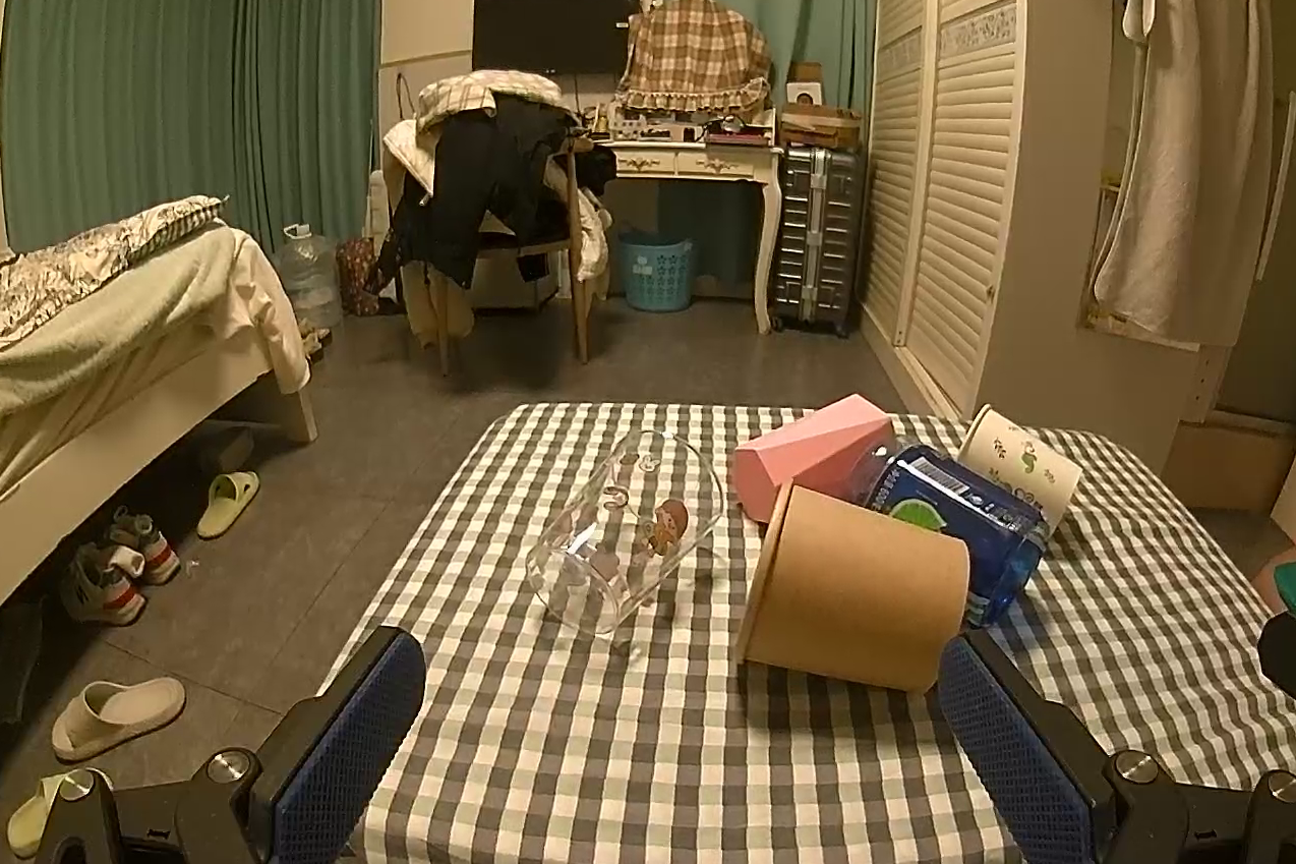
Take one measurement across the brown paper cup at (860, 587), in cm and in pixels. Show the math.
True size ≈ 7.2 cm
Edges: (837, 677), (880, 513)
Size in the image = √((880 − 837)² + (677 − 513)²) = 170 px
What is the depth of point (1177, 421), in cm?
119.5
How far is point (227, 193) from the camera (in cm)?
254.2
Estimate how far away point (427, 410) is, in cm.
169.4
